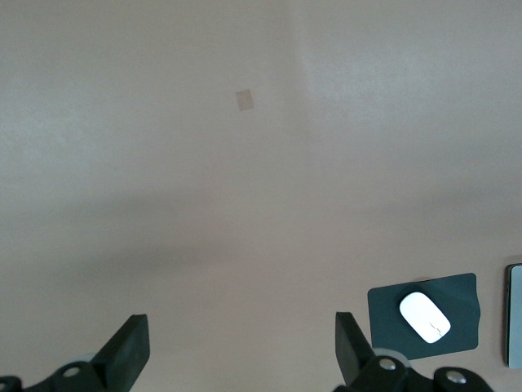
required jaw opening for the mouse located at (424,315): 2.3 in.
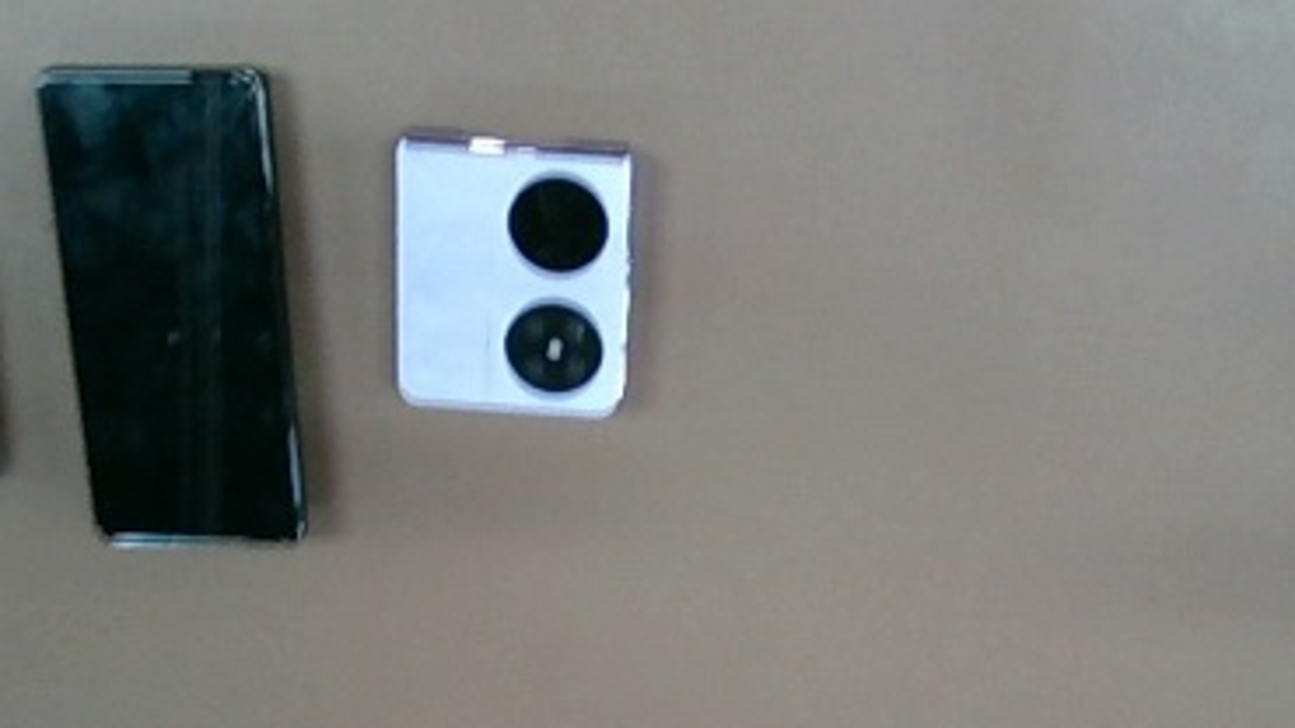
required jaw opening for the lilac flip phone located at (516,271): 3.0 in.
